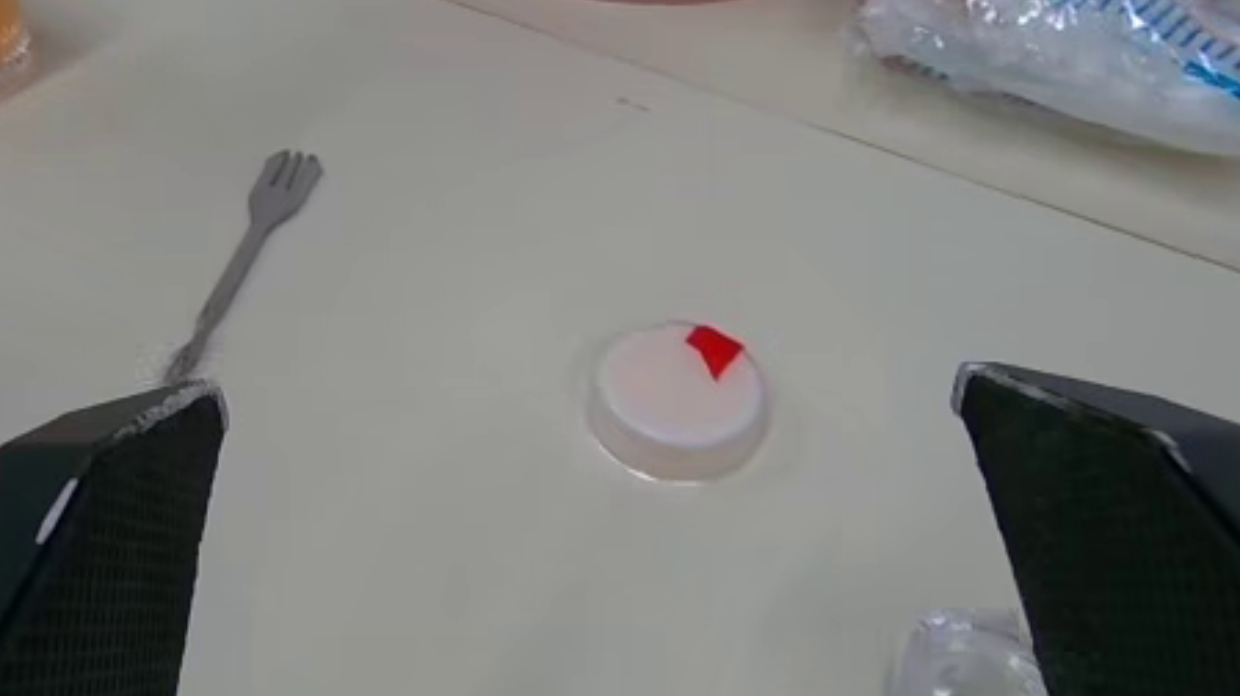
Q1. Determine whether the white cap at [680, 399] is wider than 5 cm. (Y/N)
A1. N.

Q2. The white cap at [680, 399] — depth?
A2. Approx. 22.9 cm.

